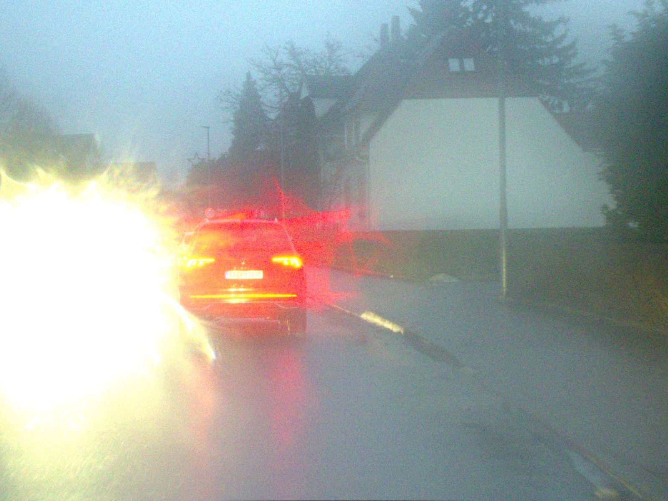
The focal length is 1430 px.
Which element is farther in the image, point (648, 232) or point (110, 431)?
point (648, 232)

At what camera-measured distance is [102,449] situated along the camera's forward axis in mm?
9992

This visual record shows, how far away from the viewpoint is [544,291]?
23.8 meters

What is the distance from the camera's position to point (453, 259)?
112 feet

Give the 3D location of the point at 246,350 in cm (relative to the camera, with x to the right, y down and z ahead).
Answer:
(-116, 133, 1909)

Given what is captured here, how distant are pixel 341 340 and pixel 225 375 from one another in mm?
1618

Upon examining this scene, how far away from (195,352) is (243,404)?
0.98 m

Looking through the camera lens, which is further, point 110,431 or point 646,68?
point 646,68

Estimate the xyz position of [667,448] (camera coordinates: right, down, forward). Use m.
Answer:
(2.23, 1.31, 9.55)

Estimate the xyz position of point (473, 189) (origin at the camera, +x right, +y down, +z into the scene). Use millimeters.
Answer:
(6061, -2635, 62050)

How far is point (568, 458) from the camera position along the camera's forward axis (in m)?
9.41

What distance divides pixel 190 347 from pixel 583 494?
1125 cm

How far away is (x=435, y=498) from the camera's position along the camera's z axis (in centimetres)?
830

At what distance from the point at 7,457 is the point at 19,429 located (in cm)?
130

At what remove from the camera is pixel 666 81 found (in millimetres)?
15818

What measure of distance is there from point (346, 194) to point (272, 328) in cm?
4312

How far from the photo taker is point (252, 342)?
1918 cm

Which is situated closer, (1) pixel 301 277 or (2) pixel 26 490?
(2) pixel 26 490

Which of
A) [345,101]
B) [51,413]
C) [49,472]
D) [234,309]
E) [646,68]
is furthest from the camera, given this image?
[345,101]

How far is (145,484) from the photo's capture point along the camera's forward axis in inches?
339

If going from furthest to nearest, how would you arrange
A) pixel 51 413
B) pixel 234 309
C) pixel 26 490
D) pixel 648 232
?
pixel 648 232 → pixel 234 309 → pixel 51 413 → pixel 26 490

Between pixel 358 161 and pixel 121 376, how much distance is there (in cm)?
5192

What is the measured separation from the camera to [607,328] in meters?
20.1
